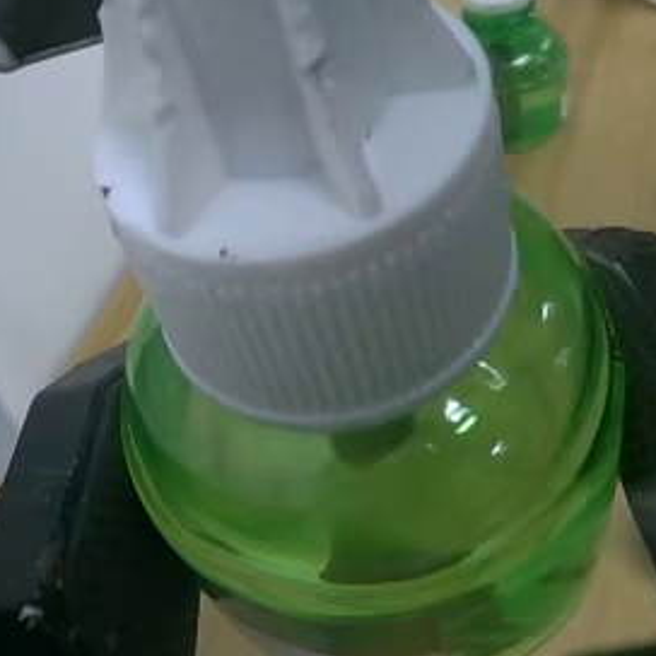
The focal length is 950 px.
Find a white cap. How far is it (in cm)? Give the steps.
Location: (300, 162)
Opposite edges: (107, 92), (464, 30)
Size in pixels = sqrt((464 - 107)**2 + (92 - 30)**2) = 362 px
Actual size ~ 2.4 cm
Distance from the camera = focal length * actual size / size in pixels = 950 * 2.4 / 362 = 6.3 cm
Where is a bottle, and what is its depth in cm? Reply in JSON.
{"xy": [375, 403], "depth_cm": 6.5}
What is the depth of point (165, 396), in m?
0.075
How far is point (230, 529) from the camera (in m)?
0.073
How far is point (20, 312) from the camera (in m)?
0.266
